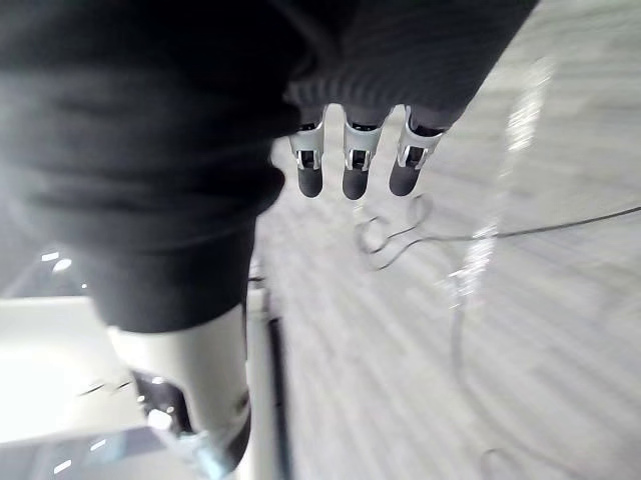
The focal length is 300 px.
Query: Between the spot at (239,369) and the spot at (128,248), which is further from where the shot was taken? Answer in a sentence.
Result: It's the spot at (239,369).
Query: What distance is the spot at (471,47) from the camera at? Roughly is fine. Answer in a sentence.
Result: It's about 0.07 metres away.
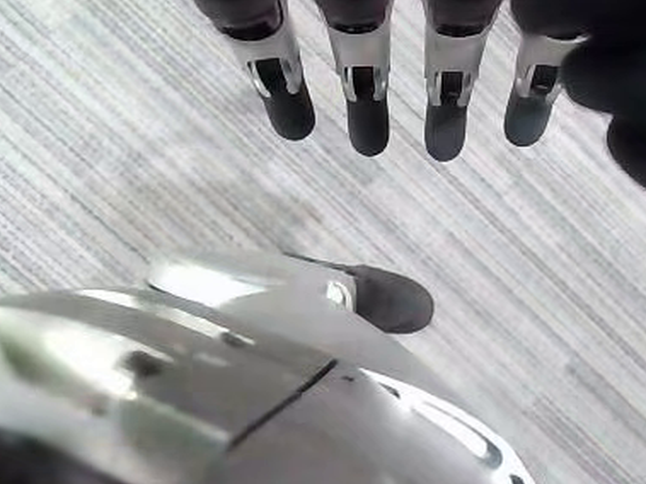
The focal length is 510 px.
Query: Between the spot at (207,201) and the spot at (9,384), which is further from where the shot was taken? Answer in a sentence.
Result: It's the spot at (207,201).
Query: What distance is the spot at (522,311) from the camera at? Roughly is fine. Answer in a sentence.
Result: It's about 0.57 metres away.
